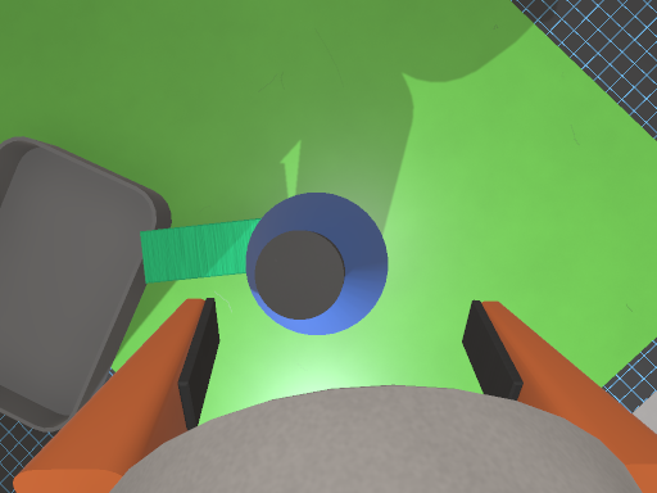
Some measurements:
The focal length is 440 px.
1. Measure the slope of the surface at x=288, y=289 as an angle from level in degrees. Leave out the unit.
0
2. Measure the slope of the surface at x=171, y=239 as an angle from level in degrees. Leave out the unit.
0
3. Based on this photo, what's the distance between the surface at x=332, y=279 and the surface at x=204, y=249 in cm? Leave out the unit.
16.1
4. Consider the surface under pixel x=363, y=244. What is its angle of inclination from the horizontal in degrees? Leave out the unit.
62
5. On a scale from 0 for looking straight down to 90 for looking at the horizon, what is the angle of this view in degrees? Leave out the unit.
4
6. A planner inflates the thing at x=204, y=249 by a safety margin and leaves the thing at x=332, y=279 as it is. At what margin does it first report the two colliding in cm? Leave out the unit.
0.5
